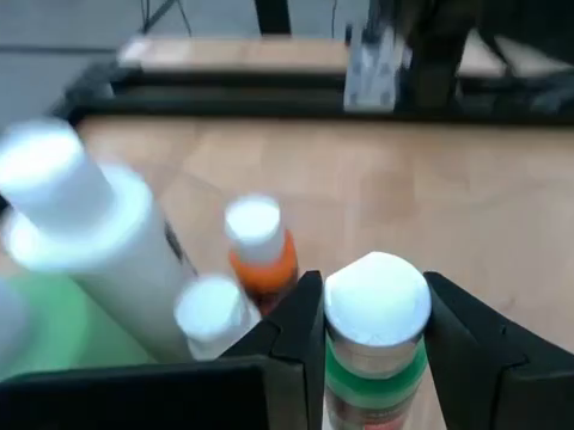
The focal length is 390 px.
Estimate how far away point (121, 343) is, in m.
0.13
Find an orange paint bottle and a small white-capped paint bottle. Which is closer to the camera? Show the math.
Orange paint bottle: at (262, 251), depth: about 18.6 cm
Small white-capped paint bottle: at (214, 311), depth: about 15.5 cm
Depths: 15.5 < 18.6
Closer: small white-capped paint bottle
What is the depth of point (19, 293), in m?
0.12
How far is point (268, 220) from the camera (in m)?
0.19
